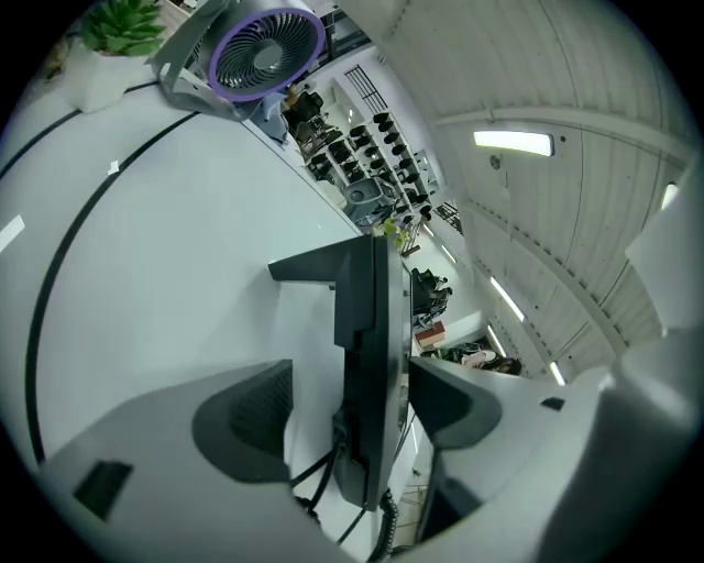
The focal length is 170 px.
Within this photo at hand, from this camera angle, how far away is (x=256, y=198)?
0.16 meters

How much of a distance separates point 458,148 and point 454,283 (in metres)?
4.15

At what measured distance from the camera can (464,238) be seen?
12.626 ft

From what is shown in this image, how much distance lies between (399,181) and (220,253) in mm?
3105

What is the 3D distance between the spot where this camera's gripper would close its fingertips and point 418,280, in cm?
189.4

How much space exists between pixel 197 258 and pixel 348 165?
9.334ft

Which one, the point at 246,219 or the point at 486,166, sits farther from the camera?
the point at 486,166

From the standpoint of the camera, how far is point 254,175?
174 millimetres

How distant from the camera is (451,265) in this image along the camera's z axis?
5399 millimetres

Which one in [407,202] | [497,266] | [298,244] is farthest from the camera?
[497,266]

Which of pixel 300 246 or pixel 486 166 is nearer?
pixel 300 246

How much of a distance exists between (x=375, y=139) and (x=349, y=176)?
723mm

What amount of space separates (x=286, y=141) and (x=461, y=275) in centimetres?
614.5

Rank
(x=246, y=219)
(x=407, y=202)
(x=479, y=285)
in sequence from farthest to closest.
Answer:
(x=479, y=285) > (x=407, y=202) > (x=246, y=219)

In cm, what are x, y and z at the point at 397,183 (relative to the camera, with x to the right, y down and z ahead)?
(76.4, -169.0, 254.0)

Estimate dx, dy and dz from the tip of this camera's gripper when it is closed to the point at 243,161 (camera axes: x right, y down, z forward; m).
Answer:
(-0.145, -0.207, 0.051)

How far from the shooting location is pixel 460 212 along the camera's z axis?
3430 millimetres

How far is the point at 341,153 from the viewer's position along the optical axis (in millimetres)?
2159

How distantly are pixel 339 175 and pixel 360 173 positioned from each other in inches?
13.43

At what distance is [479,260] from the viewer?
13.897 ft

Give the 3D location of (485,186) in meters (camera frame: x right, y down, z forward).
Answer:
(2.415, -1.751, 2.310)

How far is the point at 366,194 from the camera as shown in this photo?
6.138ft

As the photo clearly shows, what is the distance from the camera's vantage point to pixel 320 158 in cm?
215.8

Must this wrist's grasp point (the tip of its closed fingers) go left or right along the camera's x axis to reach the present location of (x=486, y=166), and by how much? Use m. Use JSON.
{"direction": "right", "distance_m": 2.183}

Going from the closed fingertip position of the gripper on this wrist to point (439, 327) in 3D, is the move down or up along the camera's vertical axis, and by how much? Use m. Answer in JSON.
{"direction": "down", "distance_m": 1.442}

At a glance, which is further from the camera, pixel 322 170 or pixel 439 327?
pixel 439 327

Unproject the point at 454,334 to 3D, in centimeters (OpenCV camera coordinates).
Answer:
(370.7, 190.1, 537.2)
